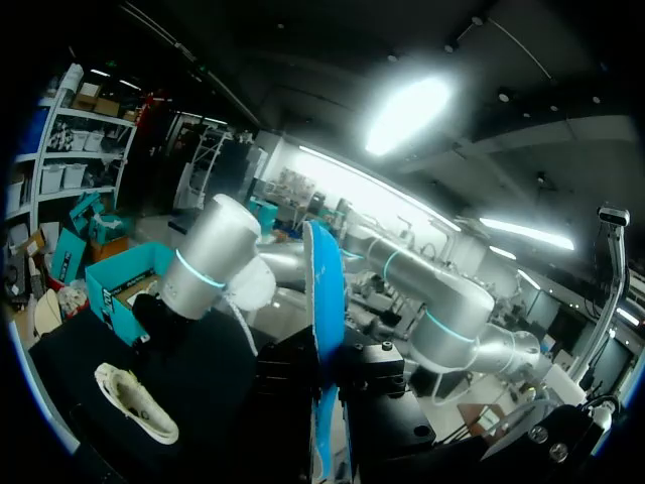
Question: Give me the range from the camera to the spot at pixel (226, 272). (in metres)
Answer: 0.287 metres

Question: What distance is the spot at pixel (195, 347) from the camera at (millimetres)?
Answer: 542 millimetres

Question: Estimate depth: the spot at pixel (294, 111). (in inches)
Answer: 176.8 inches

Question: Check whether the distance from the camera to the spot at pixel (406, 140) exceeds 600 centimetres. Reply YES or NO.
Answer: NO

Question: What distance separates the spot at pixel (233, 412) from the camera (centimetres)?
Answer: 40.1 centimetres

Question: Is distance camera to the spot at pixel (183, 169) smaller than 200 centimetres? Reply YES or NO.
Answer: NO

